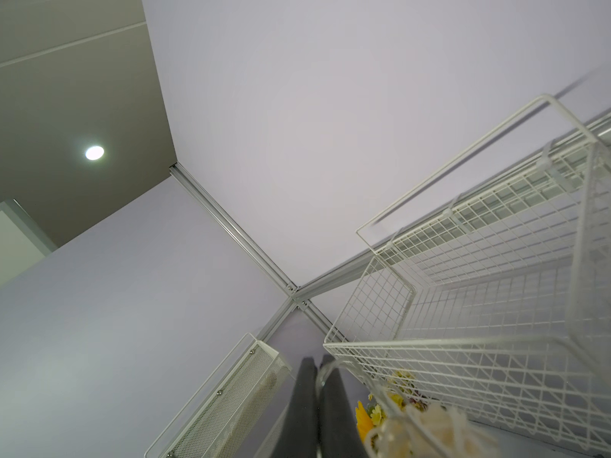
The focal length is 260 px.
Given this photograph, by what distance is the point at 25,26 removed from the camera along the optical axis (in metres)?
1.188

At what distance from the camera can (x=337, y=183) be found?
38.8cm

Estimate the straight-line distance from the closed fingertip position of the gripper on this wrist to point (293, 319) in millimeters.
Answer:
745

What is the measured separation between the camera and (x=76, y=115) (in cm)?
161.7

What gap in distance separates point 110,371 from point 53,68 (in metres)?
1.559

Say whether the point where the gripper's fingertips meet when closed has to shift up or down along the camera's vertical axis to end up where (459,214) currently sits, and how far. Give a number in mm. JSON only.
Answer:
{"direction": "up", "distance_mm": 62}

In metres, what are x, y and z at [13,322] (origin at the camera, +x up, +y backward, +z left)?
(-0.199, -0.621, 0.667)

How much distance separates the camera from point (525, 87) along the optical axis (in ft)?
0.605

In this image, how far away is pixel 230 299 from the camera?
0.773 m

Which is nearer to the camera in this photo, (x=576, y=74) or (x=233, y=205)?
(x=576, y=74)

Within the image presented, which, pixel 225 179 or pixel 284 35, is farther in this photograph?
pixel 225 179

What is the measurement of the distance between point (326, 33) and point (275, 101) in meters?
0.130

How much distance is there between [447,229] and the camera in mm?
275

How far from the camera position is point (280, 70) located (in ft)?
1.071

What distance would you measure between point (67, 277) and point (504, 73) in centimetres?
92.5

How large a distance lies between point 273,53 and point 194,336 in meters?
0.673

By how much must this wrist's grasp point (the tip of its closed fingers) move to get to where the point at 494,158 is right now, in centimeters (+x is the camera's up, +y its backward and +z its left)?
(10.9, -13.2, -17.0)

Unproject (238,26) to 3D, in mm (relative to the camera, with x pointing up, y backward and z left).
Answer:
(243, -329, 86)

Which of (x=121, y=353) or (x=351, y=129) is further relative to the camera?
(x=121, y=353)

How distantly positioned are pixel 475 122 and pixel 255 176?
1.365 feet

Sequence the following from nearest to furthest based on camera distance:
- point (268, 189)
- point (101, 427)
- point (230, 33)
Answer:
point (230, 33), point (268, 189), point (101, 427)

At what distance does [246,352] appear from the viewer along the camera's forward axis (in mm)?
721

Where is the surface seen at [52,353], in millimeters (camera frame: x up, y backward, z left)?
(-267, -622, 580)

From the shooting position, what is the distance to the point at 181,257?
2.528 ft

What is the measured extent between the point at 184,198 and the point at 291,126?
1.907 feet

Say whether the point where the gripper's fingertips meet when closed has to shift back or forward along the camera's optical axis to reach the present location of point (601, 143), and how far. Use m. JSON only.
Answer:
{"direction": "forward", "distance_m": 0.059}

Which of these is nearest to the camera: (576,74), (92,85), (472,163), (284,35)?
(576,74)
